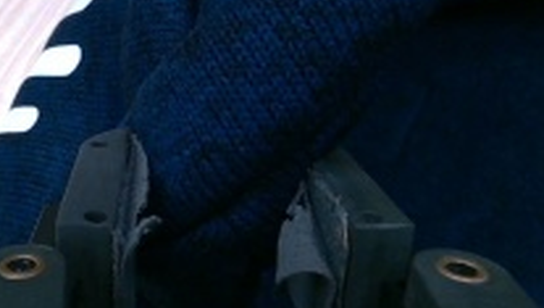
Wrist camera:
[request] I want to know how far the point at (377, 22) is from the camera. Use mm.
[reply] 91 millimeters
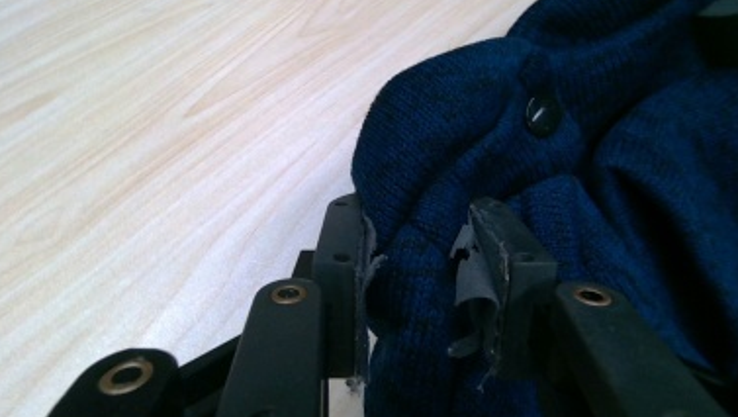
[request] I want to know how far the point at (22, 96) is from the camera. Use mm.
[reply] 210 millimeters
